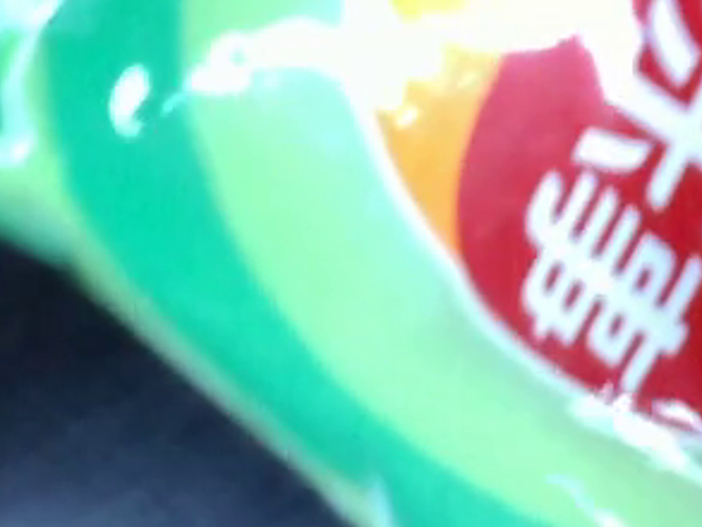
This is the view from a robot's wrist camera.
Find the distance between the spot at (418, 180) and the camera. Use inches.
about 4.9 inches

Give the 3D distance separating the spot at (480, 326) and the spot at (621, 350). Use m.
about 0.012 meters

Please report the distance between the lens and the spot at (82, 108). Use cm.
about 14.4 centimeters

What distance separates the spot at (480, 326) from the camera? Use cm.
about 12.5 centimeters

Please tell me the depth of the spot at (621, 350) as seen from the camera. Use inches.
about 4.8 inches

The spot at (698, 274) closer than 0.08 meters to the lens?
no

